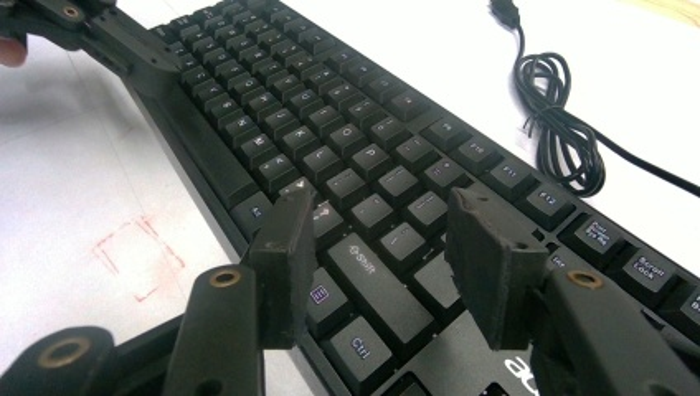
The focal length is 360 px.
From the camera, how far is the point at 278,111?
[a] 19.3 cm
[b] 29.3 cm
=> a
Distance from camera: which is greater, the point at 486,23 or the point at 238,157?
[a] the point at 486,23
[b] the point at 238,157
=> a
The point at 690,218 closer than 30 cm to the lens?
[a] Yes
[b] No
=> a
Compared with the point at 510,50, is the point at 614,146 farther from the camera?
[a] No
[b] Yes
=> a
the camera and the point at 649,216 more than 27 cm apart?
[a] Yes
[b] No
=> b
